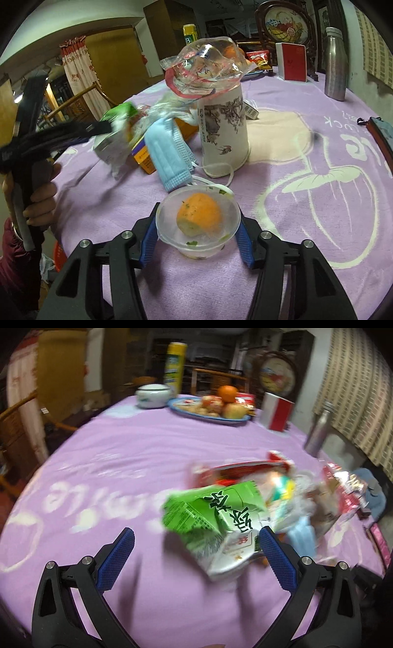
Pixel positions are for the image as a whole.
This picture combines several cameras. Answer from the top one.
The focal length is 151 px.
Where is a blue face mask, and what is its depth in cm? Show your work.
Position in the image: (169, 157)
Endpoints: (152, 162), (187, 145)
Apparent size = √((187 − 152)² + (162 − 145)²) = 39 px
True size ≈ 3.8 cm
Distance from the camera = focal length × true size ÷ apparent size = 151 × 3.8 ÷ 39 = 14.7 cm
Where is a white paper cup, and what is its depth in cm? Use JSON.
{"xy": [223, 138], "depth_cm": 13.0}
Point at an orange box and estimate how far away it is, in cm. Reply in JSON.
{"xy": [145, 160], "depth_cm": 16.7}
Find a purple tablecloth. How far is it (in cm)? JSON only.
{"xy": [282, 221], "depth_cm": 10.1}
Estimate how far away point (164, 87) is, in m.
0.569
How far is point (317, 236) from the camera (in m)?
0.081
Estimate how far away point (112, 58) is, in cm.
150.5
